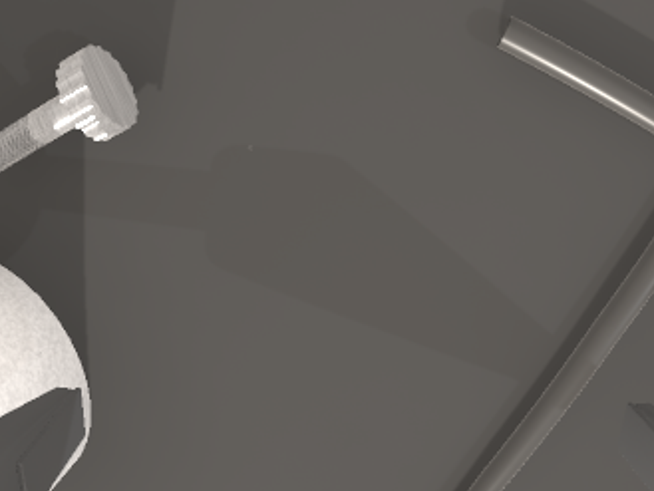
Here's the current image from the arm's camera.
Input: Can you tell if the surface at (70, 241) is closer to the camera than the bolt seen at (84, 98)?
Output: no
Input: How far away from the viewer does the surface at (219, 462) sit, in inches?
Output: 6.4 inches
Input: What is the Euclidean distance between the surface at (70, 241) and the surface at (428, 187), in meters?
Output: 0.084 meters
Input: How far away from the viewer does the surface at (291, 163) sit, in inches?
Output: 5.3 inches
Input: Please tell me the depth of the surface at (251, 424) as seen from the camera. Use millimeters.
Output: 156 millimeters
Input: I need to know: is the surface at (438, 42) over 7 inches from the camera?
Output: no
